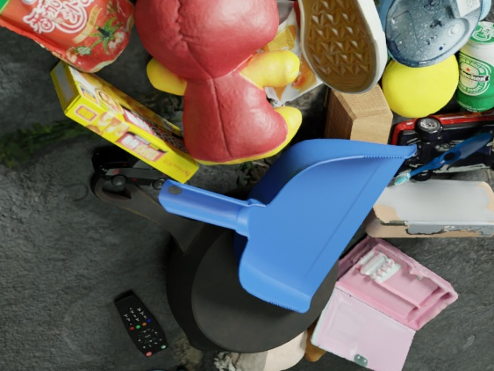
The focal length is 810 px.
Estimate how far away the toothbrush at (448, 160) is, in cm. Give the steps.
Opposite edges: (393, 184), (492, 135)
Real span across the view ≈ 13.4 cm
Span in the image = √((492 - 393)² + (184 - 135)²) = 110 px
Depth = focal length × real span / span in the image = 810 × 13.4 / 110 = 98.7 cm
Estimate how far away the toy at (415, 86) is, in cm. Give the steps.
Opposite edges: (381, 84), (457, 84)
Real span across the view ≈ 8.8 cm
Span in the image = 457 - 381 = 76 px
Depth = focal length × real span / span in the image = 810 × 8.8 / 76 = 93.8 cm
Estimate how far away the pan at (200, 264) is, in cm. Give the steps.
Opposite edges: (90, 187), (335, 283)
Real span across the view ≈ 30.7 cm
Span in the image = √((335 - 90)² + (283 - 187)²) = 263 px
Depth = focal length × real span / span in the image = 810 × 30.7 / 263 = 94.6 cm
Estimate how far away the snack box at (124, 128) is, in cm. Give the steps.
Opposite edges: (51, 78), (199, 167)
Real span across the view ≈ 16.6 cm
Span in the image = √((199 - 51)² + (167 - 78)²) = 173 px
Depth = focal length × real span / span in the image = 810 × 16.6 / 173 = 77.7 cm
